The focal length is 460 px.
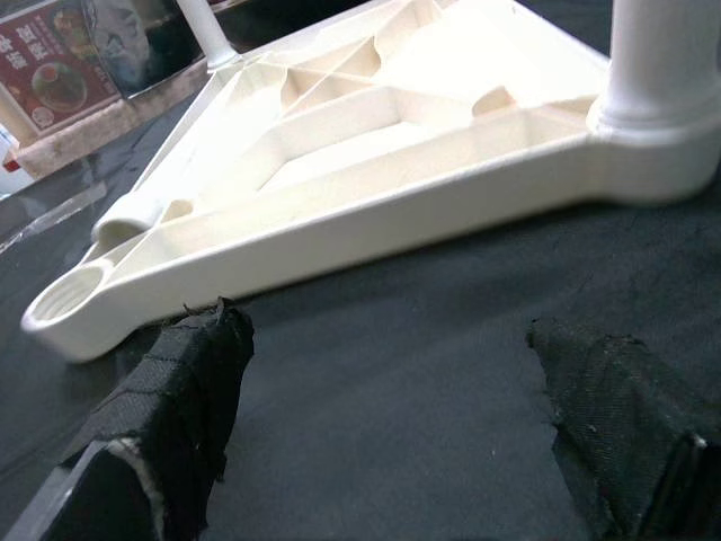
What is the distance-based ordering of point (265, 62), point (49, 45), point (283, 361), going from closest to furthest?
point (283, 361) < point (265, 62) < point (49, 45)

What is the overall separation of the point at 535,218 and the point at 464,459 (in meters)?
0.117

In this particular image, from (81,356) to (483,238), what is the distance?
0.222 meters

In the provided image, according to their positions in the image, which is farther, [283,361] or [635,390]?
[283,361]

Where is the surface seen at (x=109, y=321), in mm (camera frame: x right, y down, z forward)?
(-135, 27, 243)

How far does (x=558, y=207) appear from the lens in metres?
0.212

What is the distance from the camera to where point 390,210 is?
8.68 inches

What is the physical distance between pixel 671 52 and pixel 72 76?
99.0cm

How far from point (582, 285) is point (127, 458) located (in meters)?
0.163

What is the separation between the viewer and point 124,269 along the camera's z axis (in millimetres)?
245

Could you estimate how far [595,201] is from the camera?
0.205 m

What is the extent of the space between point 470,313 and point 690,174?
10.5 cm

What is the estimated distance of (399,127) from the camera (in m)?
0.327

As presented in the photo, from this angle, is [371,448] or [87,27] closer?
[371,448]

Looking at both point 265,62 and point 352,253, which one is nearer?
point 352,253

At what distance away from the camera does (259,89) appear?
0.490 metres

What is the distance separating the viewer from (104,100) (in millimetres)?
883

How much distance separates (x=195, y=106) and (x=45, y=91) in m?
0.588

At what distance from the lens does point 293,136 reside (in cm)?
34.0

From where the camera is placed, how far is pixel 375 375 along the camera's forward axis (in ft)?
0.595

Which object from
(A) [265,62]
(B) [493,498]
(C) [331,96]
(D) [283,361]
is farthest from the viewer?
(A) [265,62]

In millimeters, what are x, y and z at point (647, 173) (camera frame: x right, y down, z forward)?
(116, -40, 191)

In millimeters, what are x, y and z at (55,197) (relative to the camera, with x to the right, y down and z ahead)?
(-367, -86, 546)
